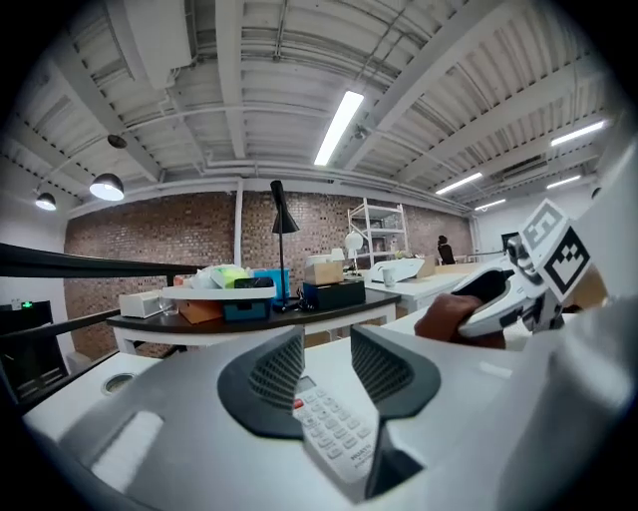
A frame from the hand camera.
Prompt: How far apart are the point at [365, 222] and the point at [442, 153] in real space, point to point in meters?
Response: 2.10 m

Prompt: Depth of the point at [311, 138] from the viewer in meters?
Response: 2.11 m

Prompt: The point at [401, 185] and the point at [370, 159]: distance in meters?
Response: 0.97 m

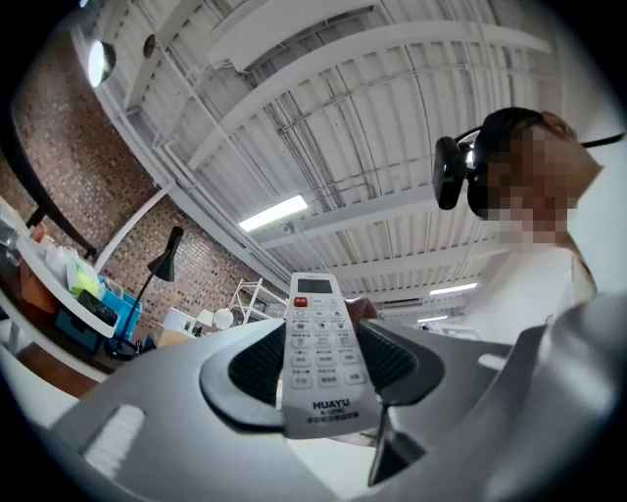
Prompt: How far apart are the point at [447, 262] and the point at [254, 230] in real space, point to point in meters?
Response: 4.06 m

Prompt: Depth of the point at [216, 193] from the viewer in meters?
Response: 2.35 m

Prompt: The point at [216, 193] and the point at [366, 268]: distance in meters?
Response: 3.44 m

